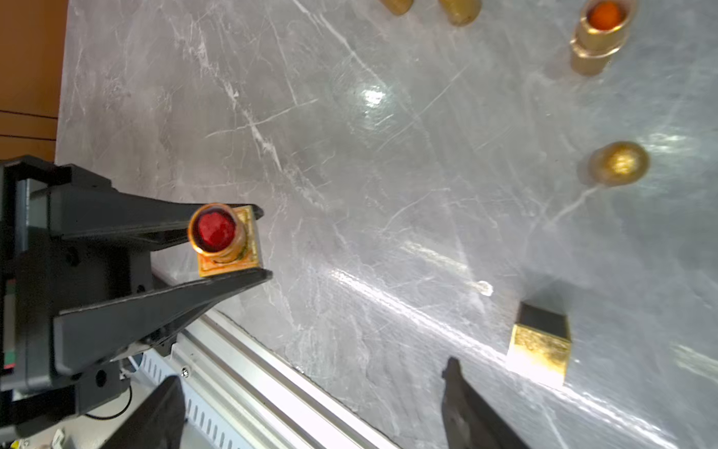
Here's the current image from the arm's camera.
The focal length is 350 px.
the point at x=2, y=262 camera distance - 11.7cm
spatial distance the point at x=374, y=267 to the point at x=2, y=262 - 20.2cm
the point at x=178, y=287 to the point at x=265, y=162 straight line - 18.0cm
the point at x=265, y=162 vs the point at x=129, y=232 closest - The point at x=129, y=232
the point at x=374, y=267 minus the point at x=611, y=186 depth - 6.2cm
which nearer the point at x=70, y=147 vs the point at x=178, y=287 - The point at x=178, y=287
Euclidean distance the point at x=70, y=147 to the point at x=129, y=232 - 49.1cm
